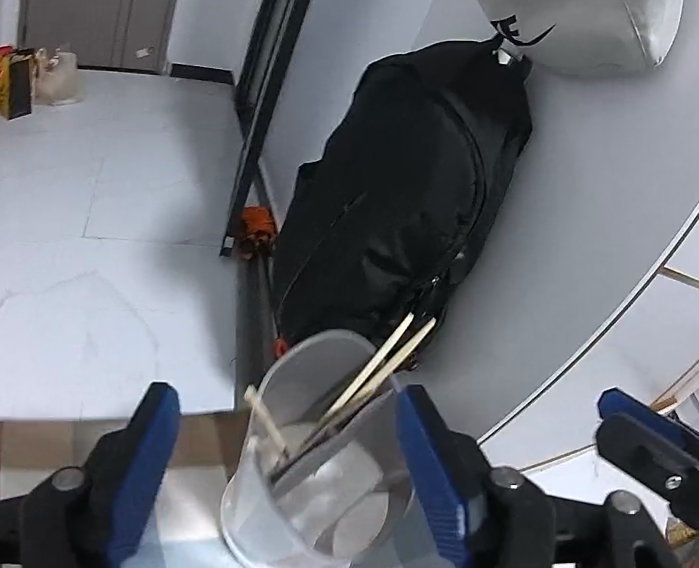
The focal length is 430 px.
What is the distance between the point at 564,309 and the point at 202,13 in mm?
2222

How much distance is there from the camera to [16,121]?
47.97 inches

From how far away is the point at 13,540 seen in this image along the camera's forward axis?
51mm

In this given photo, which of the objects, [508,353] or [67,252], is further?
[67,252]

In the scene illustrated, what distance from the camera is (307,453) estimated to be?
21.7cm

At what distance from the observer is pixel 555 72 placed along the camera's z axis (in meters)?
0.39

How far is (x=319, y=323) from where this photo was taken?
545mm

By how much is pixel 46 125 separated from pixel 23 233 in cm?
68.2

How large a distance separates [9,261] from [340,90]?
910 millimetres

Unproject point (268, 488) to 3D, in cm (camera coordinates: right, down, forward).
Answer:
(-3.7, 10.0, 19.2)

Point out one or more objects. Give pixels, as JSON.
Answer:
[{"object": "clear cup", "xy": [315, 477]}]

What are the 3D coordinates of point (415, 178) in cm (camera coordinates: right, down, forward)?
(6.6, -10.2, 41.1)

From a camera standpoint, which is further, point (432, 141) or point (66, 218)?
point (66, 218)

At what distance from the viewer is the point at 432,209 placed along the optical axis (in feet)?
1.33

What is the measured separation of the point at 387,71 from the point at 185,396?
2.286 ft

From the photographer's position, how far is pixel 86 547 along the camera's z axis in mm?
55

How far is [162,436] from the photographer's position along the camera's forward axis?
98mm

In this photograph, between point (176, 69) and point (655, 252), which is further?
point (176, 69)
